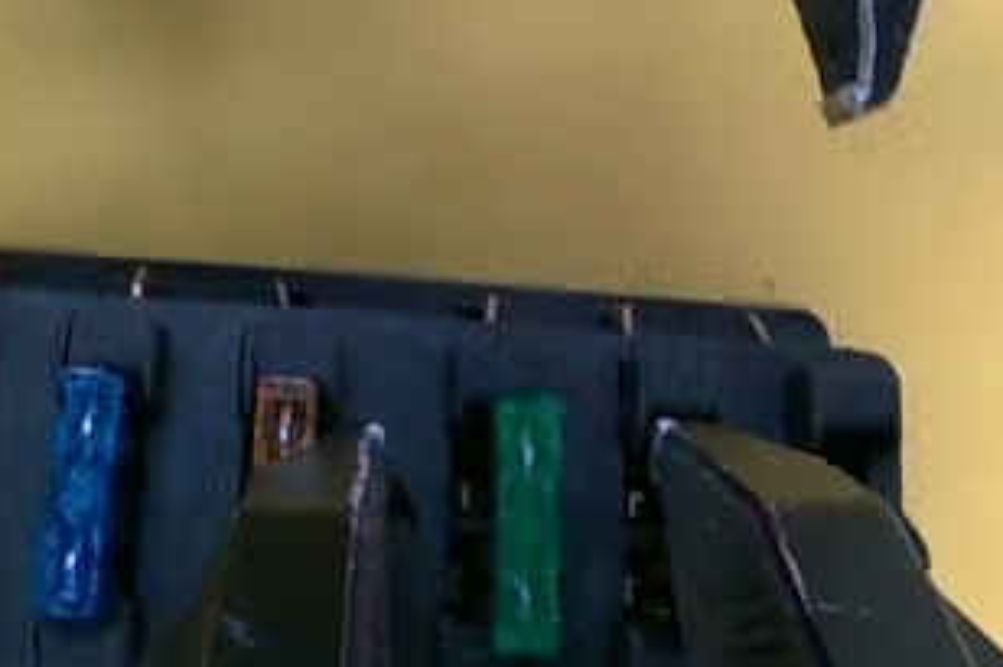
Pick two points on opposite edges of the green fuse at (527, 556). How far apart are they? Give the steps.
Physical size ≈ 2.1 cm
Edge pixels: (527, 395), (527, 655)
Size in the image = 655 - 395 = 260 px
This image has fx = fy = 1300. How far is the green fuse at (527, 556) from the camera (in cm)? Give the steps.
Depth = focal length * physical size / size in the image = 1300 * 2.1 / 260 = 10.5 cm
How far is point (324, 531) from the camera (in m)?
0.085
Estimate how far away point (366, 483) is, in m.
0.095
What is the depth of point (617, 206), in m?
0.137
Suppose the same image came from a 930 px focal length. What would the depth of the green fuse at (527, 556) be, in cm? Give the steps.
Depth = focal length * physical size / size in the image = 930 * 2.1 / 260 = 7.5 cm
